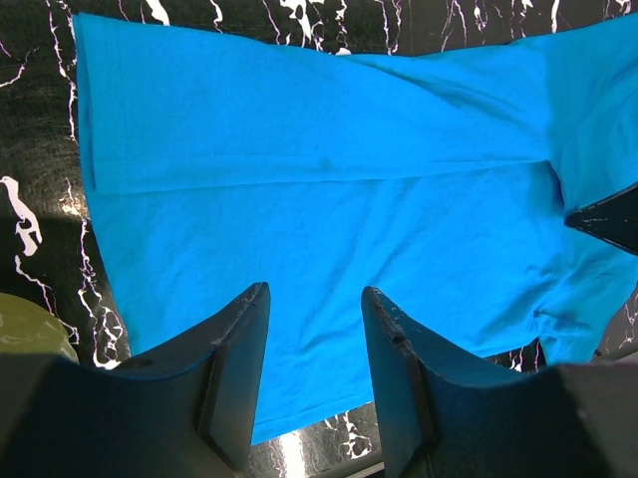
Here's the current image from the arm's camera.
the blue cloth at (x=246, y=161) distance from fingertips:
6.7in
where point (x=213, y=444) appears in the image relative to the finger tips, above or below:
below
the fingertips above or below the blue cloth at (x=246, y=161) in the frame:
below
